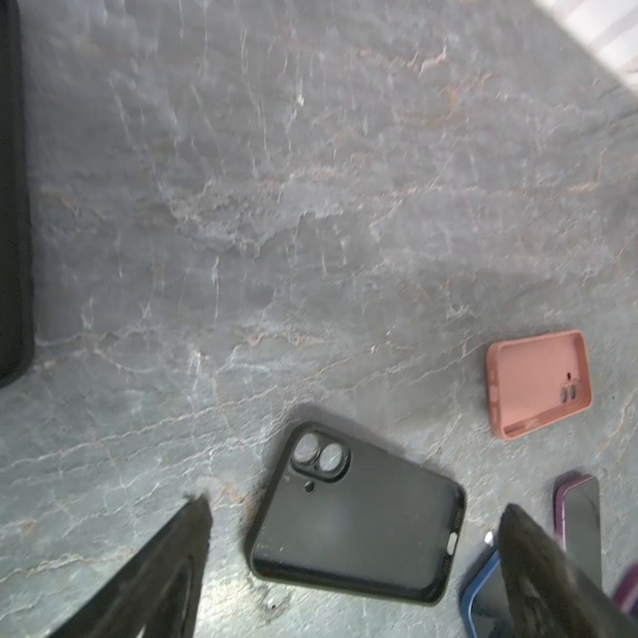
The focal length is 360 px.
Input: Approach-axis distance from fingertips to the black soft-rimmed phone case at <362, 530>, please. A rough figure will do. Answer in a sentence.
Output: Counting only the direction the gripper points, the black soft-rimmed phone case at <362, 530> is ahead of the jaw tips by 8 cm.
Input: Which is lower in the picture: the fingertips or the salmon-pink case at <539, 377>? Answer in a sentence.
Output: The fingertips are lower in the picture.
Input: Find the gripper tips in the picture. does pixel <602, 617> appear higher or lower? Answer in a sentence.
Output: Pixel <602, 617> is lower in the picture.
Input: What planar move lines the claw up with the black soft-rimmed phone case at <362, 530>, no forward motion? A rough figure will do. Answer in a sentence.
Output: The planar move that aligns the end effector with the black soft-rimmed phone case at <362, 530> is 1 cm right and 12 cm down.
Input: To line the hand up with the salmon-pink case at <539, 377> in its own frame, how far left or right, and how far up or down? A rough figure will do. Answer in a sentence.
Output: The alignment correction needed for the salmon-pink case at <539, 377> in the end effector's frame is 17 cm right and 11 cm down.
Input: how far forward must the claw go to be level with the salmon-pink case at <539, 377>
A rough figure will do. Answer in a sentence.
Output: The forward offset of the salmon-pink case at <539, 377> from the gripper's fingertips along the approach axis is 21 cm.
